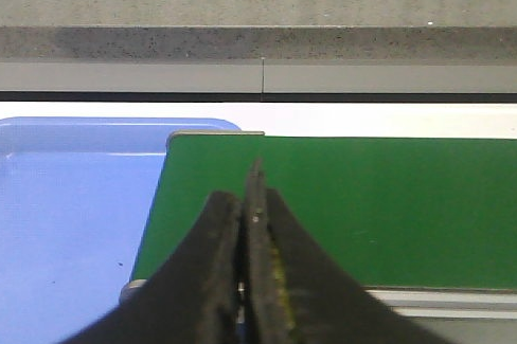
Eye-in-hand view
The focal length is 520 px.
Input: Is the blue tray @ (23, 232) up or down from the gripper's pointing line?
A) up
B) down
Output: B)
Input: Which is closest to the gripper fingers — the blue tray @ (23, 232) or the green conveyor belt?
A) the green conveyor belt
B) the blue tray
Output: A)
